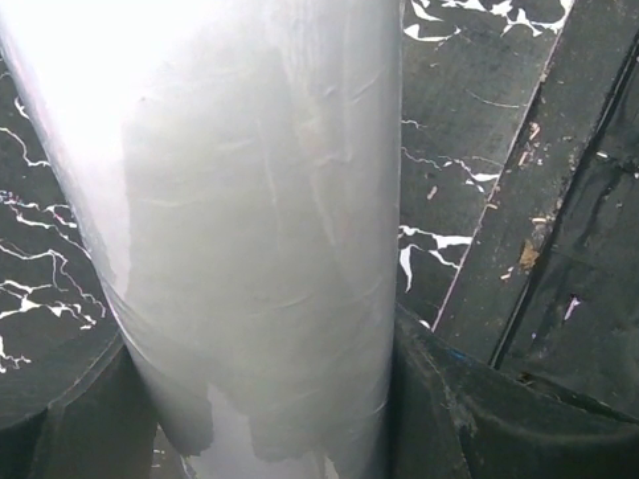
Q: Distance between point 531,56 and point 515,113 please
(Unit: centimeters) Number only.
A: 2.8
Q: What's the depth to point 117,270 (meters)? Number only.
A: 0.080
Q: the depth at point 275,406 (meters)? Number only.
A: 0.092
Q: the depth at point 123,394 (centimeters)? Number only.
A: 9.8
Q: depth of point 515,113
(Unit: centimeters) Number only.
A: 28.9
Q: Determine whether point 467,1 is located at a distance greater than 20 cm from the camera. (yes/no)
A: yes
